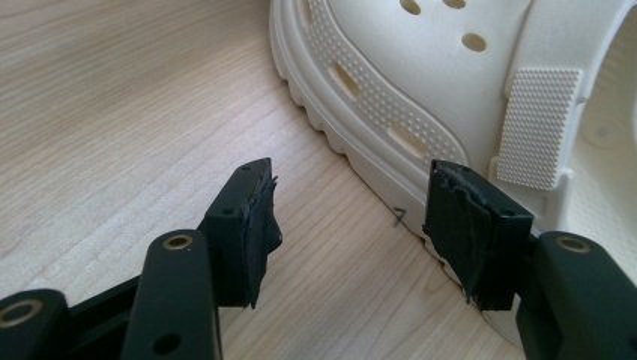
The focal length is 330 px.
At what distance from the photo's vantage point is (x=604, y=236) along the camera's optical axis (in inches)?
6.26

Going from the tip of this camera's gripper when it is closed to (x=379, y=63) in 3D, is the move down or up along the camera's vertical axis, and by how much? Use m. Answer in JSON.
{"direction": "up", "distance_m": 0.053}

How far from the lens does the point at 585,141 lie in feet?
0.512

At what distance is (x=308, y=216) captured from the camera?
0.507 feet

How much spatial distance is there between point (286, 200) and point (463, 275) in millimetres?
90

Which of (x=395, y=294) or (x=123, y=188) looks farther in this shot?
(x=395, y=294)

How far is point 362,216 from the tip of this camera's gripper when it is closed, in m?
0.051

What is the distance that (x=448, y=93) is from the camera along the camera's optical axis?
11.7cm

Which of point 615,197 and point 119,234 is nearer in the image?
point 119,234

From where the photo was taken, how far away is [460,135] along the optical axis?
0.119m

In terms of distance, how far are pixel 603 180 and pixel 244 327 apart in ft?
0.594

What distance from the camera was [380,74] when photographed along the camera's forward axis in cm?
12.7

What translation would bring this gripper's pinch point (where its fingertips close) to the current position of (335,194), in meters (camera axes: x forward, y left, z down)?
(0.047, 0.001, 0.000)

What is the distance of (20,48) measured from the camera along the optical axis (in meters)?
0.139

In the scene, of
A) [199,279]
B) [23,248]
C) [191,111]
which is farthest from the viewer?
[191,111]

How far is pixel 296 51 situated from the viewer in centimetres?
14.9

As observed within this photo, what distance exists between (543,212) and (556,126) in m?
0.030

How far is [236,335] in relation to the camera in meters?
0.133

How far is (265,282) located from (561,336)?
0.107 m

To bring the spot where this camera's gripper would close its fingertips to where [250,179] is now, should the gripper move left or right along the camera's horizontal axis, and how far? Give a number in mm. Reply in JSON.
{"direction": "left", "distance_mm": 29}

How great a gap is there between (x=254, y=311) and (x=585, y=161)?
0.173 m

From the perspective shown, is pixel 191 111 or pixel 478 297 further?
pixel 191 111

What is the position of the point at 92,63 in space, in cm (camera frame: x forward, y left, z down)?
(14.6, 10.2, -5.3)

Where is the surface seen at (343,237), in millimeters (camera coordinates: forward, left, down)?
(156, -12, 28)

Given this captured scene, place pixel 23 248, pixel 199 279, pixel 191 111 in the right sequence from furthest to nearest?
pixel 191 111
pixel 23 248
pixel 199 279

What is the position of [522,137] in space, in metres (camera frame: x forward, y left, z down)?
(0.102, -0.064, -0.014)

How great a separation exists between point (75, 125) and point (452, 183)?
0.490 ft
